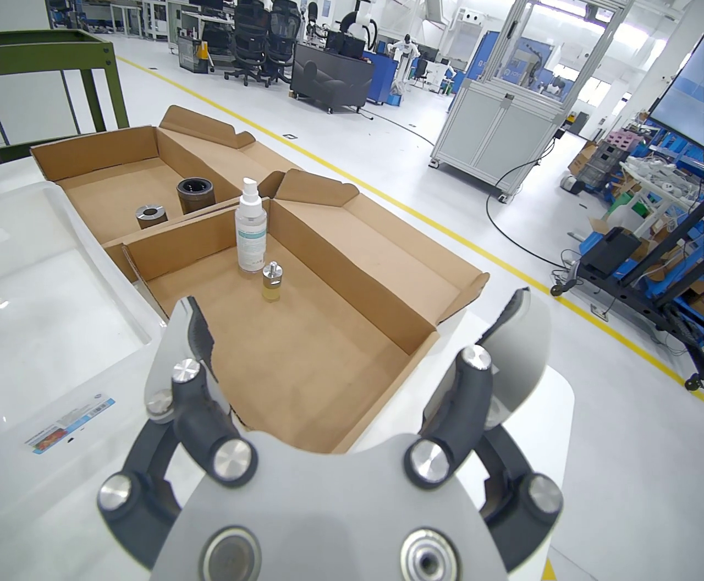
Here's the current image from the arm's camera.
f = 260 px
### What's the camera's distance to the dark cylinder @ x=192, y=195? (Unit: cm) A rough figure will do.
It's about 38 cm away.

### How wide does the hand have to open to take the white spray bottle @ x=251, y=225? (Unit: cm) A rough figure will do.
It's about 4 cm across.

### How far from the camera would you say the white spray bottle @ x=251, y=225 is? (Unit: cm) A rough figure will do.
33 cm, roughly.

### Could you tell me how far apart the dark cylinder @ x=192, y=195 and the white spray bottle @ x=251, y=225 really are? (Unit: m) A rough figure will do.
Best guess: 0.13 m.

